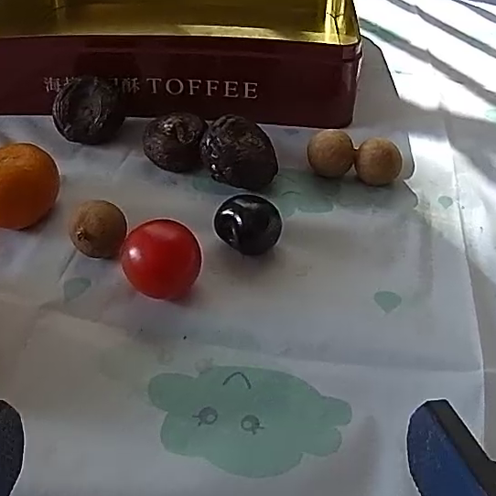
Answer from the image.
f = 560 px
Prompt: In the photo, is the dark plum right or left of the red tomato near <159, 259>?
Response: right

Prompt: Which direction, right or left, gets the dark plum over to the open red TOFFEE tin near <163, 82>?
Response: left

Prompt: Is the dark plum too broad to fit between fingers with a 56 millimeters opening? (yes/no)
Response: no

